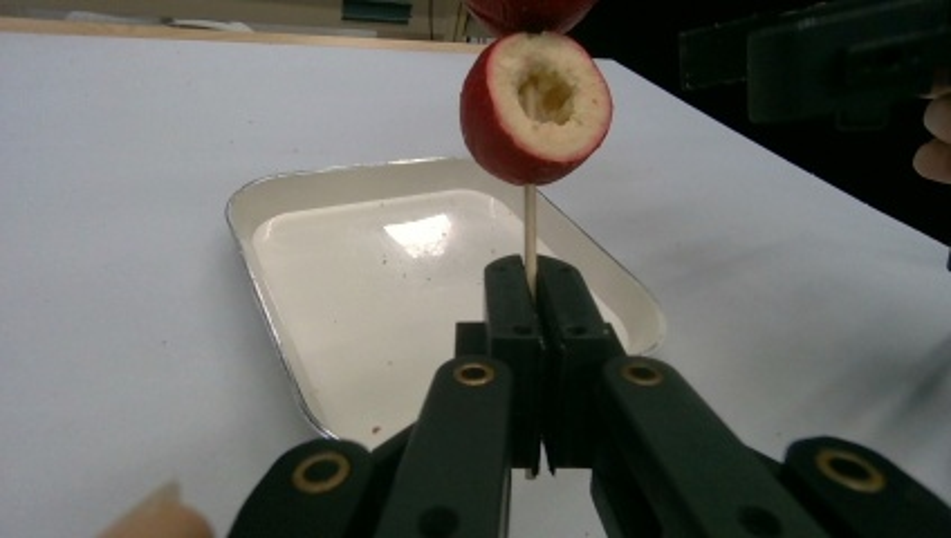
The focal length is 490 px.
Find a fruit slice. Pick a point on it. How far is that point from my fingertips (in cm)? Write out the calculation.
Where the fingertips would meet: pixel (517, 301), depth ≈ 11.4 cm
Fruit slice: pixel (537, 106), depth ≈ 8.4 cm
Forward = object depth - fingertip depth = 8.4 - 11.4 = -3.0 cm
Right of the fingertips ≈ 0.1 cm
Down from the fingertips ≈ -3.6 cm
Distance = √(forward² + right² + down²) = √((-3.0)² + 0.1² + (-3.6)²) = 4.7 cm
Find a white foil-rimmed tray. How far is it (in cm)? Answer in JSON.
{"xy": [371, 240], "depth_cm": 22.5}
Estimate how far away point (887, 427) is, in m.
0.207
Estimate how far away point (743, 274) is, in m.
0.280
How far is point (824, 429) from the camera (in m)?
0.199
